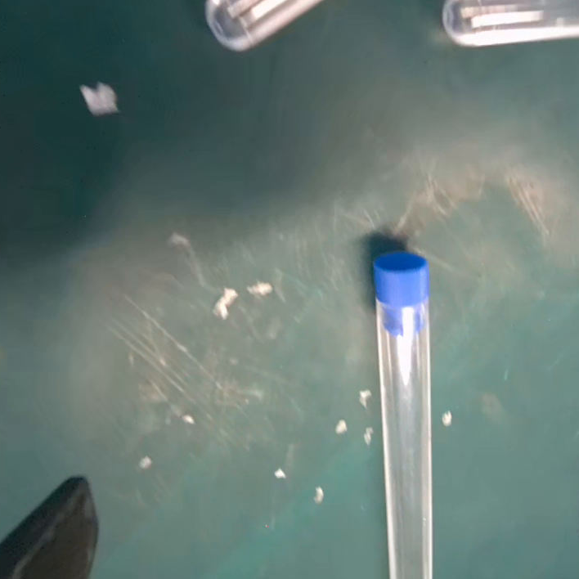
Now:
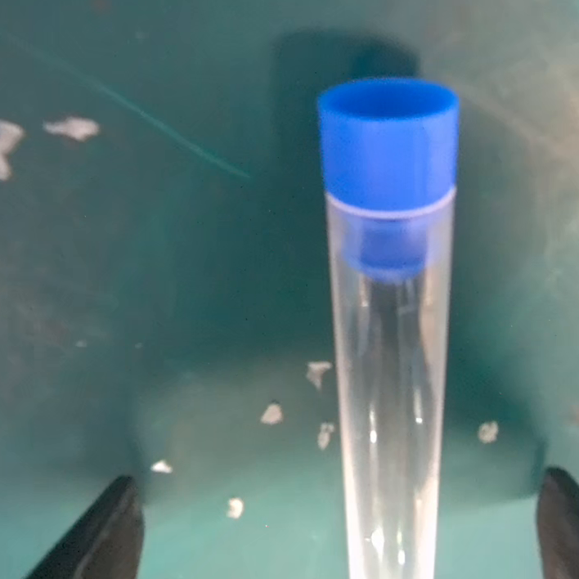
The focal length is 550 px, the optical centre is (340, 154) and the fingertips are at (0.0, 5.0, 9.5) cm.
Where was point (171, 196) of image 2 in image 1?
[302, 314]
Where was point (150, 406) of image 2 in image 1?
[278, 433]
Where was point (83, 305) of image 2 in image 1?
[251, 378]
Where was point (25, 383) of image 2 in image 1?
[212, 431]
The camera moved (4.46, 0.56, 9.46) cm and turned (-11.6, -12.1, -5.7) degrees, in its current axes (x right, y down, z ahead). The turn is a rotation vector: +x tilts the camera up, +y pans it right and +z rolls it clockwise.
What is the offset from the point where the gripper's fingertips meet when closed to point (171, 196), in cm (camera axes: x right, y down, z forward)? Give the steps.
In image 1: (302, 314)
Lens distortion: small
With the camera's turn undone = (302, 314) rotated by (11.6, 12.1, 5.7) degrees = (408, 200)
Parallax in x = 408 − 171 = 237 px
Pixels from centre = 408 − 340 = 68 px
Depth = (focal length × move right − pixels from centre × move ahead) / parallax = (550 × 4.46 − 68 × 9.46) / 237 = (2453 − 643.28) / 237 = 1809.72 / 237 = 7.6 cm
Right of the camera = (x − centre x) × depth / focal length = (171 − 340) × 7.6 / 550 = -2.3 cm
Down from the camera = (y − centre y) × depth / focal length = (196 − 154) × 7.6 / 550 = 0.6 cm
From the fingertips = (right, down, depth) − fingertips = (-2.3, 0.6, 7.6) − (0.0, 5.0, 9.5) = (-2.3, -4.4, -1.9) cm
Is that point where the fingertips would close? no
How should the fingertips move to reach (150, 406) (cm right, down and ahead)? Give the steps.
In image 1: (278, 433)
Lens distortion: small
With the camera's turn undone = (278, 433) rotated by (11.6, 12.1, 5.7) degrees = (375, 302)
Parallax in x = 375 − 150 = 225 px
Pixels from centre = 375 − 340 = 35 px
Depth = (focal length × move right − pixels from centre × move ahead) / parallax = (550 × 4.46 − 35 × 9.46) / 225 = (2453 − 331.1) / 225 = 2121.9 / 225 = 9.4 cm
Right of the camera ≈ -3.3 cm
Down from the camera ≈ 4.0 cm
From the fingertips = (right, down, depth) − fingertips = (-3.3, 4.0, 9.4) − (0.0, 5.0, 9.5) = (-3.3, -1.0, -0.1) cm
Is that point where the fingertips would close? maybe
